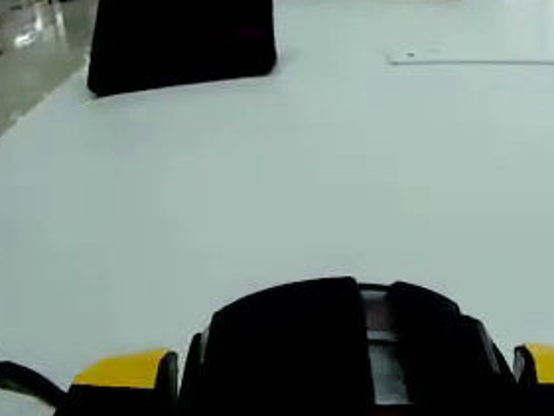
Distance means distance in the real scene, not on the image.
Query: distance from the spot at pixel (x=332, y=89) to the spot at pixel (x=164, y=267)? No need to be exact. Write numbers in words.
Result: twenty-five centimetres
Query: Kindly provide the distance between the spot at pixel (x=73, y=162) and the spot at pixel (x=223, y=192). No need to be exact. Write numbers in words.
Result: sixteen centimetres
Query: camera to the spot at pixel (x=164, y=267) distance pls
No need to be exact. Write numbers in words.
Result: twenty-two centimetres
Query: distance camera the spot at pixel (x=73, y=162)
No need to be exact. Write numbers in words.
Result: thirty-three centimetres
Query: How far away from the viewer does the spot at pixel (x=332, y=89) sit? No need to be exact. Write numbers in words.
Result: forty centimetres
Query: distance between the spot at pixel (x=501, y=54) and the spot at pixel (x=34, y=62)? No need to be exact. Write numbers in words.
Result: four hundred fourteen centimetres
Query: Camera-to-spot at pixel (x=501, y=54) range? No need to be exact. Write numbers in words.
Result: forty-five centimetres
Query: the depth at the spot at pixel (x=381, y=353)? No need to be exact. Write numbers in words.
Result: eight centimetres
